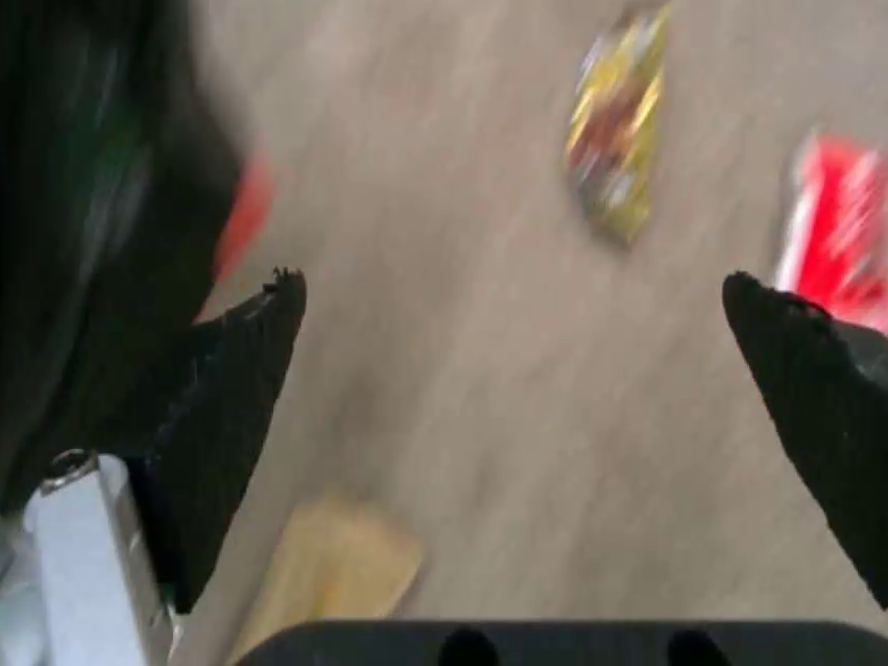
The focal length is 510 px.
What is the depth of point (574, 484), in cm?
35.1
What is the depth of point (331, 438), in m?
0.363
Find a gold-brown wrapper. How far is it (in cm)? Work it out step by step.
Pixel: (618, 98)
Opposite edges: (572, 114), (656, 124)
Apparent size = sqrt((656 - 572)^2 + (124 - 114)^2) = 85 px
True size ≈ 8.0 cm
Distance from the camera = focal length * true size / apparent size = 510 * 8.0 / 85 = 48.0 cm
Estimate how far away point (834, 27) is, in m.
0.533
